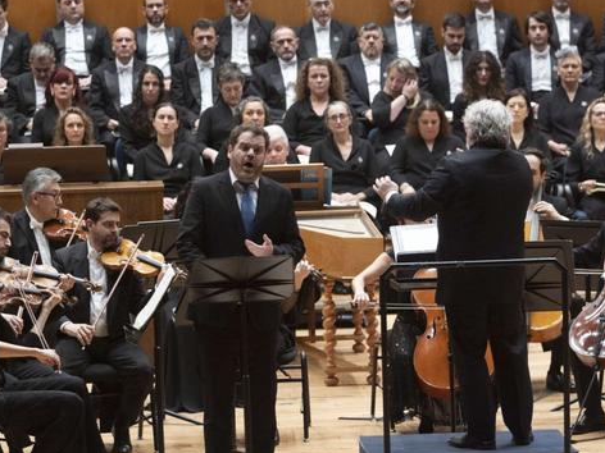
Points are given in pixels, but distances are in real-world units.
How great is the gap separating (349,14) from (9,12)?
2633 mm

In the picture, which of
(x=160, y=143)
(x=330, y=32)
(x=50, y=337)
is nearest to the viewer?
(x=50, y=337)

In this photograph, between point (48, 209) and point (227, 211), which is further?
point (48, 209)

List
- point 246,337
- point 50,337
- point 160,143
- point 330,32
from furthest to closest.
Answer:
point 330,32, point 160,143, point 50,337, point 246,337

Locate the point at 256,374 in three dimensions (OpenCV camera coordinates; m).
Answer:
(-0.15, 0.50, 10.32)

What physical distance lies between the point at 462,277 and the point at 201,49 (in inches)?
440

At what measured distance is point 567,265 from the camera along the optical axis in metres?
11.7

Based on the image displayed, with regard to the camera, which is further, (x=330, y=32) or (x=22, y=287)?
(x=330, y=32)

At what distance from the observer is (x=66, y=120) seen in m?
17.8

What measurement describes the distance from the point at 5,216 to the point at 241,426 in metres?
1.41

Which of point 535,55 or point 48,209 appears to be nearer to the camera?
point 48,209

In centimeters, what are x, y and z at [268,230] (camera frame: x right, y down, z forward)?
(-12, 2, 1069)

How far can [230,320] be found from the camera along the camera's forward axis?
10164 millimetres

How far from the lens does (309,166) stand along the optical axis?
15777mm

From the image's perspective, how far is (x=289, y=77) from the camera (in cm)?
2114

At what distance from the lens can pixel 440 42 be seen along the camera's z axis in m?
23.2

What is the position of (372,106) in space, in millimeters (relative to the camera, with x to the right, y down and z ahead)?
(462, -792, 20198)

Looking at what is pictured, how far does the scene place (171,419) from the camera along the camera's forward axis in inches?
544

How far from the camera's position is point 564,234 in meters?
13.6

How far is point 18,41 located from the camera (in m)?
21.8

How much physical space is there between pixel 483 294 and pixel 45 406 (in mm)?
1608

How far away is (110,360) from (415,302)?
1252 mm

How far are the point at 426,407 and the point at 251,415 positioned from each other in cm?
207
